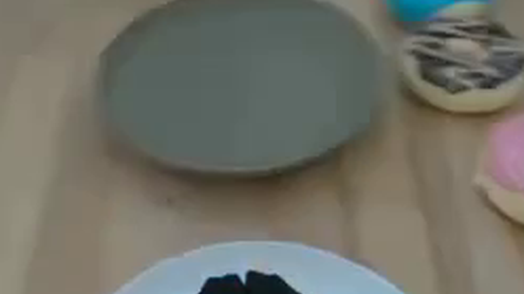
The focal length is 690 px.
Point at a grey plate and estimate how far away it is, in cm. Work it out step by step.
Position in the image: (244, 72)
Opposite edges: (100, 82), (385, 82)
Span in pixels = 385 - 100 = 285 px
True span ≈ 20.0 cm
Depth = focal length · true span / span in pixels = 690 · 20.0 / 285 = 48.4 cm
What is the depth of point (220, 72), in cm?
50.2
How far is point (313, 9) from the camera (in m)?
0.53
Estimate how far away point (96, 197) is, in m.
0.44
